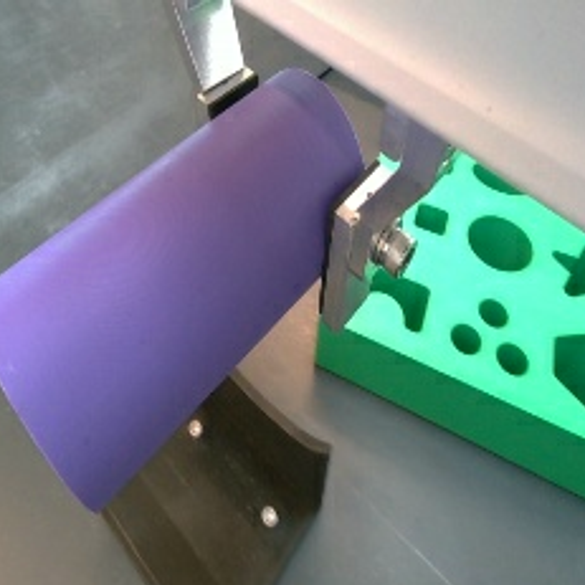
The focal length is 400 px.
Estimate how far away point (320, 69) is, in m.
0.567
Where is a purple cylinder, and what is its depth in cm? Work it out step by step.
Position in the image: (102, 338)
Endpoints: (20, 413), (360, 163)
Apparent span = √((360 - 20)² + (413 - 163)²) = 422 px
True span ≈ 11.4 cm
Distance from the camera = focal length × true span / apparent span = 400 × 11.4 / 422 = 10.8 cm
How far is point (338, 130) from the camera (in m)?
0.131
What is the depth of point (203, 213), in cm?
11.2
